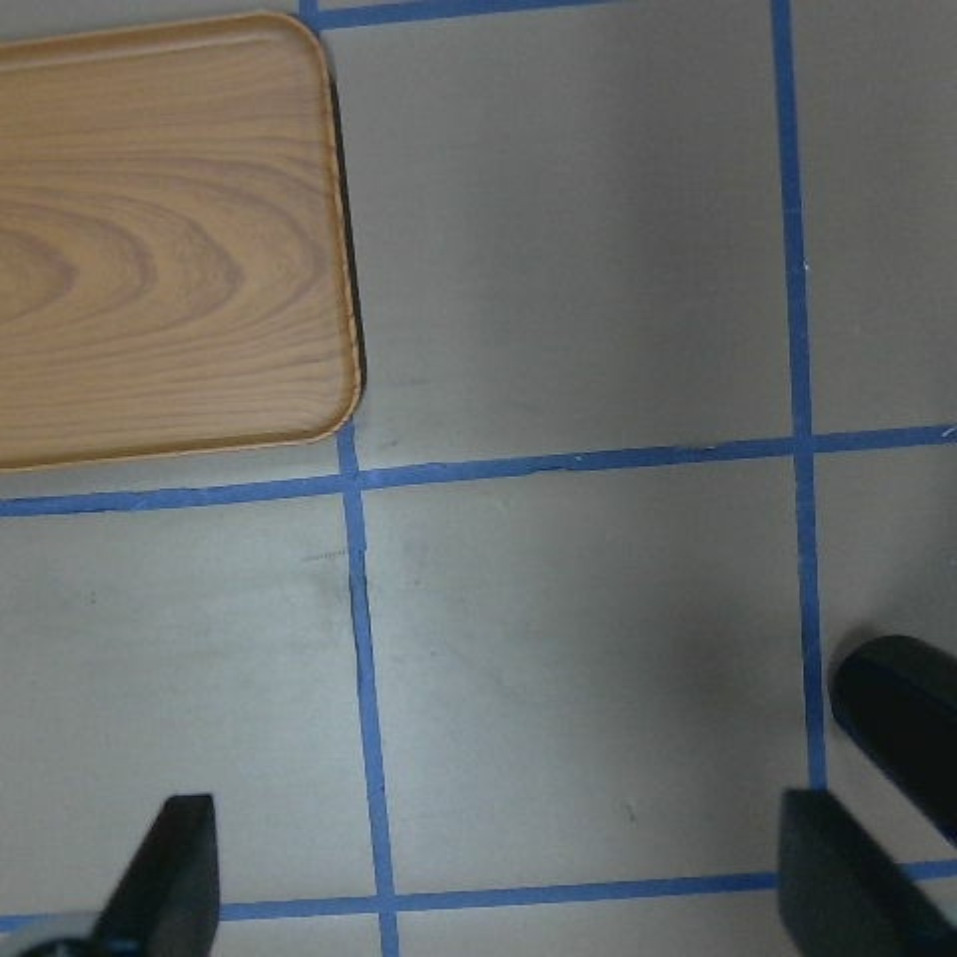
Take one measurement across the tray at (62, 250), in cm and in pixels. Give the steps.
Physical span ≈ 22.1 cm
Edges: (38, 43), (82, 461)
Span in pixels = sqrt((82 - 38)^2 + (461 - 43)^2) = 420 px
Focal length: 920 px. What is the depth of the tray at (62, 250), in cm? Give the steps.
Depth = focal length * physical span / span in pixels = 920 * 22.1 / 420 = 48.4 cm
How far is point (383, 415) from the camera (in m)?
0.495
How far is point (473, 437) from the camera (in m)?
0.495
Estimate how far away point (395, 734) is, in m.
0.509
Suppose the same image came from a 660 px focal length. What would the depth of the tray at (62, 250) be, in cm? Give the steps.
Depth = focal length * physical span / span in pixels = 660 * 22.1 / 420 = 34.7 cm
